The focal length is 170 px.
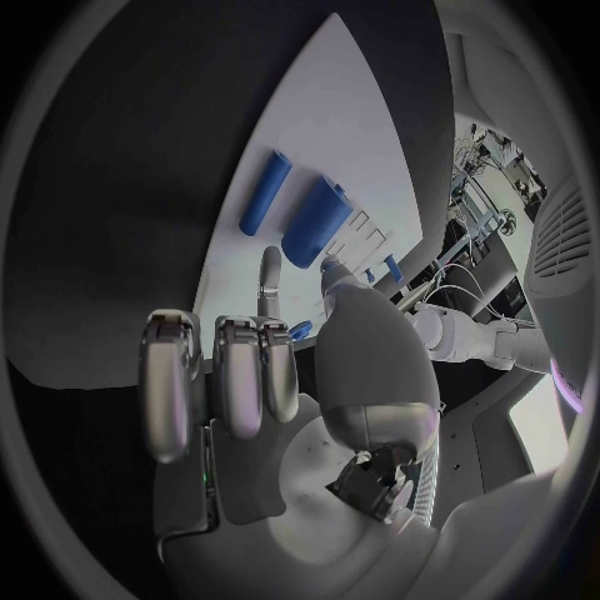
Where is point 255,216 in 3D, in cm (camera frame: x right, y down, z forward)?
(-2.7, -4.4, 10.4)

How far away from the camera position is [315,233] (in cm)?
12.2

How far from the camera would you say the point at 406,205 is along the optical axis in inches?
7.83

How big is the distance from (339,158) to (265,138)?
0.062m

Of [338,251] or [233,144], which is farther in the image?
[338,251]

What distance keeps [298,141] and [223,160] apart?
0.160 feet

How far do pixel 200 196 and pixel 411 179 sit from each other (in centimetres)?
23.2

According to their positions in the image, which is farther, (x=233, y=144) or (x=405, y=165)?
(x=405, y=165)

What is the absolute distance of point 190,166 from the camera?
2.99 inches

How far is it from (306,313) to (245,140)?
10.63 inches

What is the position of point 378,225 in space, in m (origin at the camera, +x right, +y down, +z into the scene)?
(0.112, -0.081, 0.205)

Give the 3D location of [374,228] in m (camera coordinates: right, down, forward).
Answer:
(0.090, -0.066, 0.175)

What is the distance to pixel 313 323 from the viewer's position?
395mm

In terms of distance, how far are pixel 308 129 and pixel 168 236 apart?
11.5 centimetres

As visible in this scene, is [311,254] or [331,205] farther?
[311,254]

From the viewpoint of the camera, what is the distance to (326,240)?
0.421ft

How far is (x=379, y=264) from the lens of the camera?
0.297 meters

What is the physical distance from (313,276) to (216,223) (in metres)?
0.147

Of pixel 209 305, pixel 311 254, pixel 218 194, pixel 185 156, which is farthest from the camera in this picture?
pixel 209 305

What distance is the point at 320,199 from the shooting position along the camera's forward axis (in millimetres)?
111

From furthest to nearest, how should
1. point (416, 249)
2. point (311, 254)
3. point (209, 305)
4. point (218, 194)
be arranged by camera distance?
point (416, 249), point (209, 305), point (311, 254), point (218, 194)

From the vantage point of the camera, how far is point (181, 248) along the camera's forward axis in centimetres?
11.3

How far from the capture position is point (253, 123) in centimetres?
7.5
